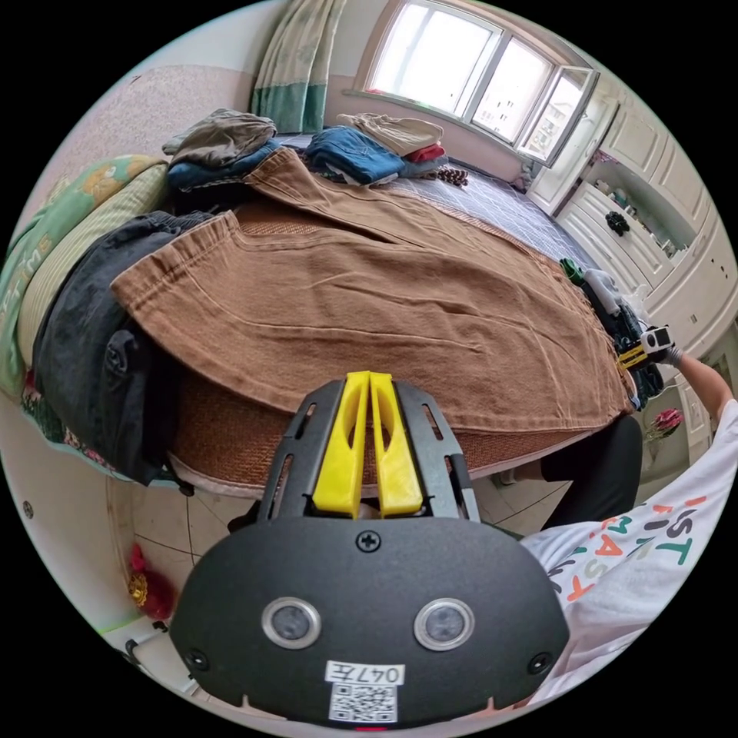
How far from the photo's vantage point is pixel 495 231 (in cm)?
80.1

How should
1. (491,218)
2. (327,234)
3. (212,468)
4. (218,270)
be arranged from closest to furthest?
(212,468)
(218,270)
(327,234)
(491,218)

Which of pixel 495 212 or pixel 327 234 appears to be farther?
pixel 495 212

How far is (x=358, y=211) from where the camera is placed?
518 mm

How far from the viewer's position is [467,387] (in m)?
0.31

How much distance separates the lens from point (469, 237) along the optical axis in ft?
2.12

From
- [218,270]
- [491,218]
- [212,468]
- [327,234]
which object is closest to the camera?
[212,468]

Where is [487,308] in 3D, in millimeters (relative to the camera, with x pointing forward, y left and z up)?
(406, -245, 137)

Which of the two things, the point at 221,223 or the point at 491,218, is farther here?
the point at 491,218

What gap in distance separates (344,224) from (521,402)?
54.6 centimetres

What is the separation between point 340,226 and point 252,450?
50.1cm

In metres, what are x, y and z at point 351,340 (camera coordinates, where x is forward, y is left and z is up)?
(0.294, 0.026, 0.046)

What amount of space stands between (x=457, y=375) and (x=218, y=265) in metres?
0.41

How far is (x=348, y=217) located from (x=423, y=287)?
1.025 feet

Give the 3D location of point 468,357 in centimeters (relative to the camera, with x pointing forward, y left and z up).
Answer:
(33.2, -15.9, 2.8)

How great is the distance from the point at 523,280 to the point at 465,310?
0.49 meters

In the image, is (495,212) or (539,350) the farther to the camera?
(495,212)

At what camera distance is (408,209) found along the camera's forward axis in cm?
60.5

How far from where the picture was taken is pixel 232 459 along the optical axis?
22.1 centimetres

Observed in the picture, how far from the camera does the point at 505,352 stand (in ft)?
1.20

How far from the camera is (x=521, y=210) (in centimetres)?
151.2

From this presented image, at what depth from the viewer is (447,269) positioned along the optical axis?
413 millimetres

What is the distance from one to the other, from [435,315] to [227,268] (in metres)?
0.36
